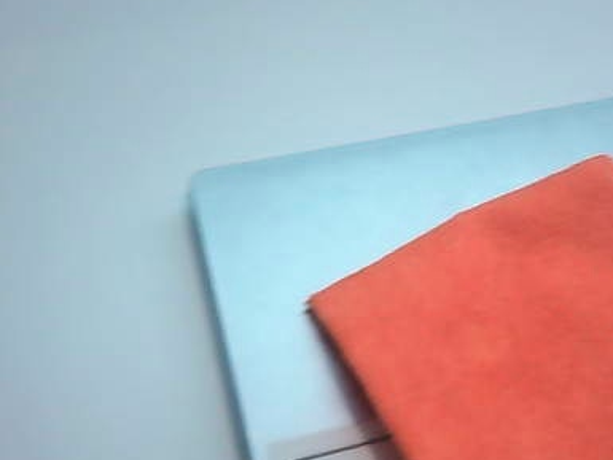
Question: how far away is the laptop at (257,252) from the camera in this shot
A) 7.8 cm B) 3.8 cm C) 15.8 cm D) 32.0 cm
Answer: D

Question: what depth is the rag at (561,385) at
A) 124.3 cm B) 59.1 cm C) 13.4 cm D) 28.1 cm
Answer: D

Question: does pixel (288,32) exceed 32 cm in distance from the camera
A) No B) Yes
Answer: B

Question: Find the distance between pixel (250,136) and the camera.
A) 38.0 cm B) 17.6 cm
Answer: A

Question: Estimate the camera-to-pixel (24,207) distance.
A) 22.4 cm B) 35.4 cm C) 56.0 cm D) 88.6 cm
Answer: B

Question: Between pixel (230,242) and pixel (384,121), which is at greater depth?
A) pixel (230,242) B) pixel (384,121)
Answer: B

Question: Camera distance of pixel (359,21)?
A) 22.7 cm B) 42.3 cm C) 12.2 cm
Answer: B

